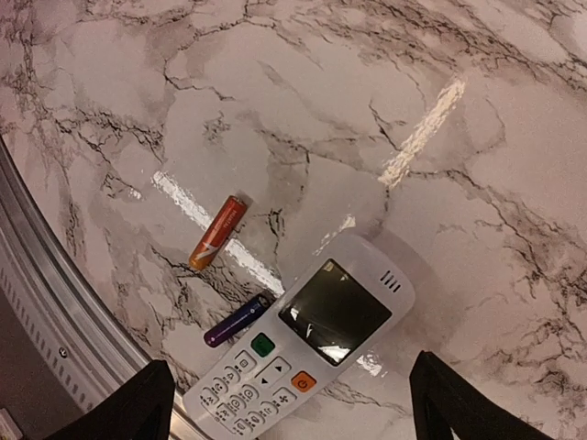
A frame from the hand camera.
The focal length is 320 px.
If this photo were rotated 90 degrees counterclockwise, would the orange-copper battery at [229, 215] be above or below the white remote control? below
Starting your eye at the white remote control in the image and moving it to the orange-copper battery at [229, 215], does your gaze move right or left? left
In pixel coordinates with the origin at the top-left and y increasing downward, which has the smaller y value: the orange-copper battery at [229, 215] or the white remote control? the orange-copper battery
